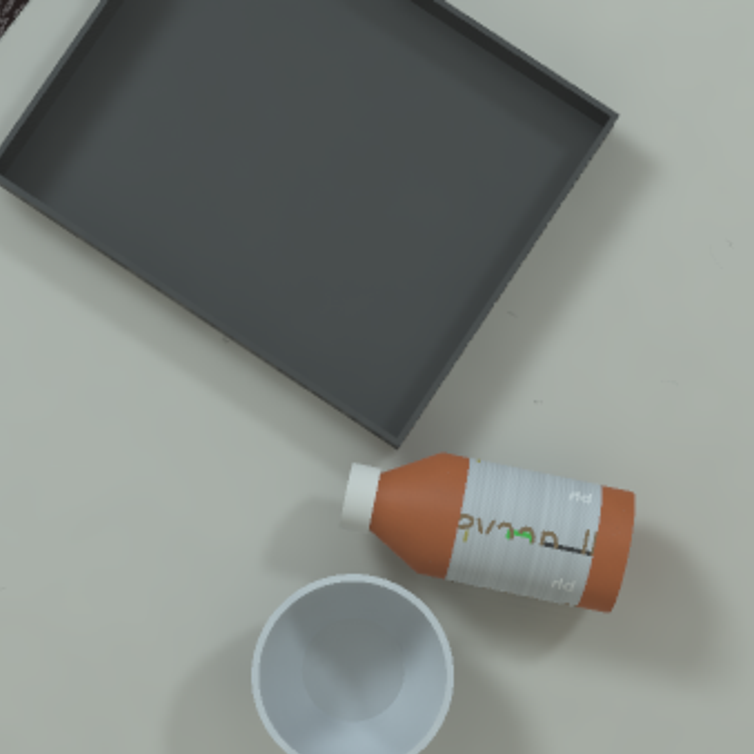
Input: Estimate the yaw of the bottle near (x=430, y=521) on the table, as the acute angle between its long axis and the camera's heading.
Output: 82 degrees.
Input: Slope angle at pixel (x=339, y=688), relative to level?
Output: 0 degrees.
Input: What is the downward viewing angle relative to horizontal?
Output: 84 degrees.
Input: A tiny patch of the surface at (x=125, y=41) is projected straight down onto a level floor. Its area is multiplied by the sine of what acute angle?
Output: 90 degrees.
